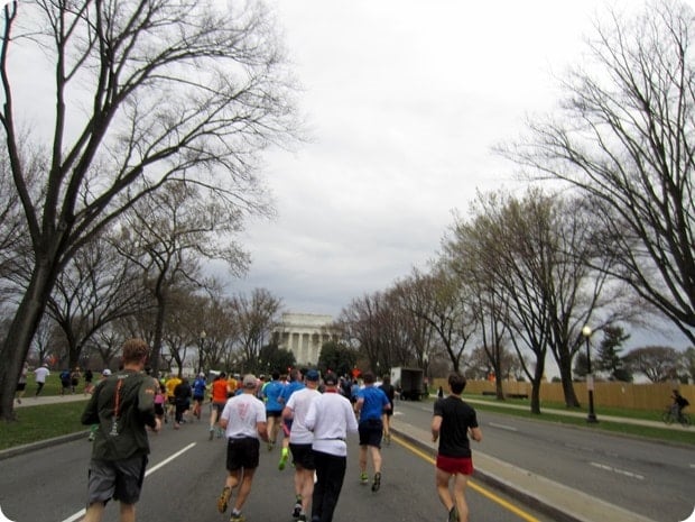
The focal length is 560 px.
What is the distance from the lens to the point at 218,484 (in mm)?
9078

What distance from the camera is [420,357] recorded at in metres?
62.8

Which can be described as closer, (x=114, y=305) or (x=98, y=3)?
(x=98, y=3)

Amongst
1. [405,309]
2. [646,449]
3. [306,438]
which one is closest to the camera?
[306,438]

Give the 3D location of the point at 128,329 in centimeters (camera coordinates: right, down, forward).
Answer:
(-2508, 783, 6384)

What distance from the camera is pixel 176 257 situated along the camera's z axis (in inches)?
1474

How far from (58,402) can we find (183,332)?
111 ft

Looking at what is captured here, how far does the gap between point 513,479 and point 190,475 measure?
220 inches

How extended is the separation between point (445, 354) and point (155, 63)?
65127mm

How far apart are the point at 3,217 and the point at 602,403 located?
4525 cm

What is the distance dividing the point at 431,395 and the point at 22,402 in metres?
51.3

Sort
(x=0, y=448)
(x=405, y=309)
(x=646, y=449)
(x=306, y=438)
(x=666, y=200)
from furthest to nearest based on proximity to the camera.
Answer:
(x=405, y=309) → (x=666, y=200) → (x=646, y=449) → (x=0, y=448) → (x=306, y=438)

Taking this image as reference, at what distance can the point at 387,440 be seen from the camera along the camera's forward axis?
15430 millimetres

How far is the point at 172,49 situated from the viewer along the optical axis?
19.3 metres

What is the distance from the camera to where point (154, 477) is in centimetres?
955

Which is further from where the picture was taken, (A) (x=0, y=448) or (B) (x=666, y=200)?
(B) (x=666, y=200)

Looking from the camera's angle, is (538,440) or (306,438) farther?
(538,440)

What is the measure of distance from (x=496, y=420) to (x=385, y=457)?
17362 mm

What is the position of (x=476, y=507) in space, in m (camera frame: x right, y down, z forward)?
(1.80, 3.42, 7.74)

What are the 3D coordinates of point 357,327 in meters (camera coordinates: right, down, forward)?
(1.32, 9.18, 77.44)

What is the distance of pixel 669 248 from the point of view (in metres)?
22.1

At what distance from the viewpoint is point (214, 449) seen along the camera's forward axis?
1365 cm

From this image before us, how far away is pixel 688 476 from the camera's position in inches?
468
